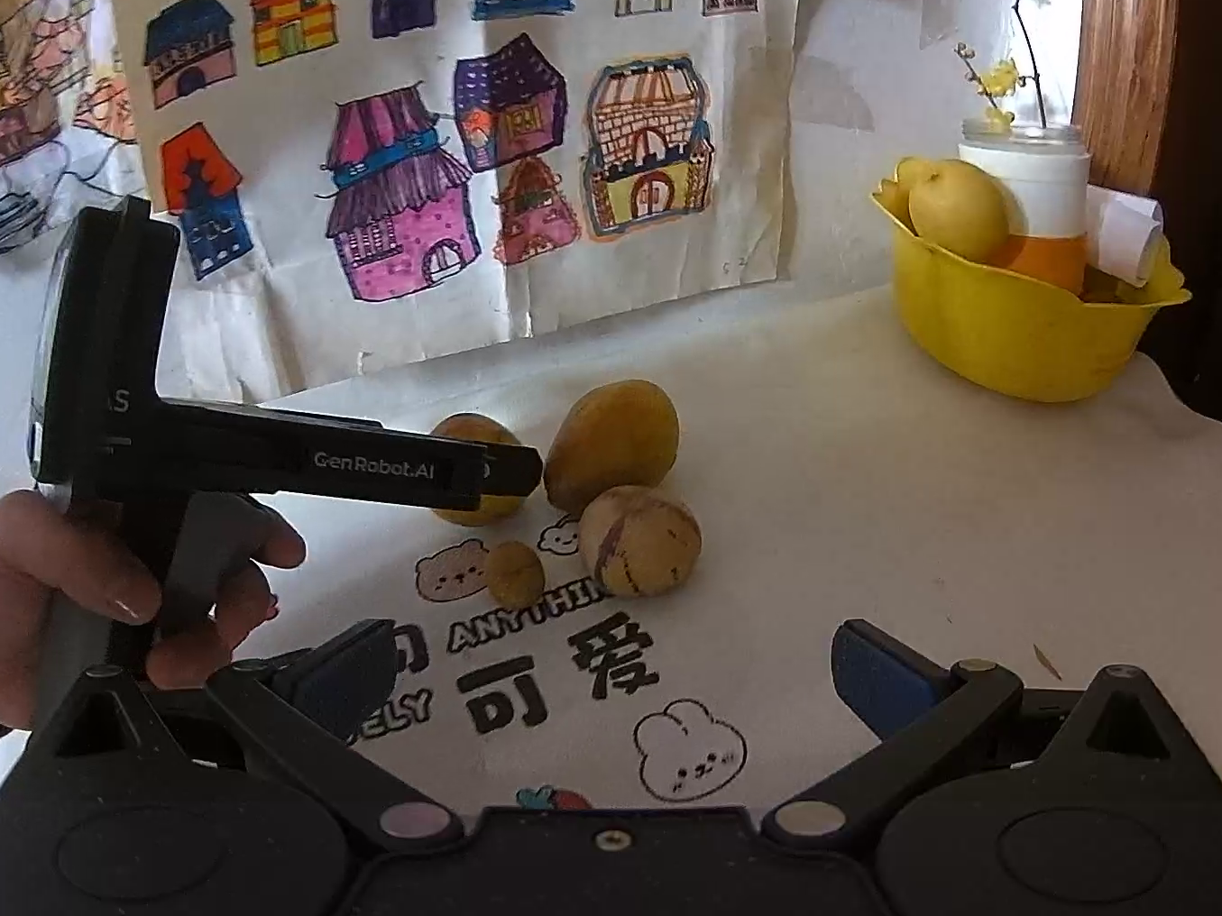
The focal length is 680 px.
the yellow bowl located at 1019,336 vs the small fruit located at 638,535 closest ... the small fruit
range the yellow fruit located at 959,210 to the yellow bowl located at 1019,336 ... 8 cm
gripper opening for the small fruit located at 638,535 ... 5 cm
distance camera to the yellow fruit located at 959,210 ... 29 cm
